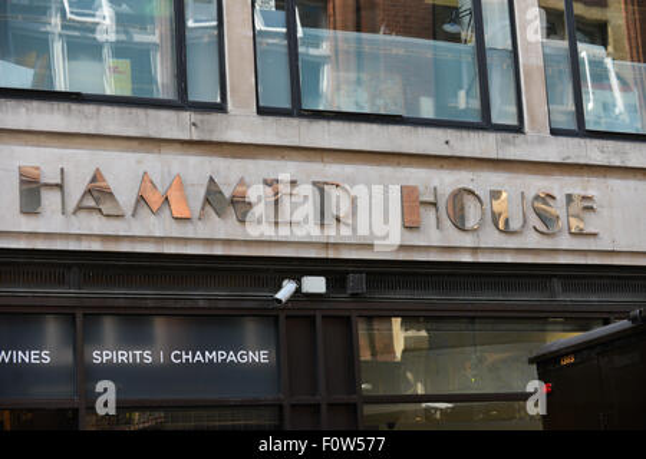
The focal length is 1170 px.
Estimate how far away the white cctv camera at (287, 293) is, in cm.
1175.8
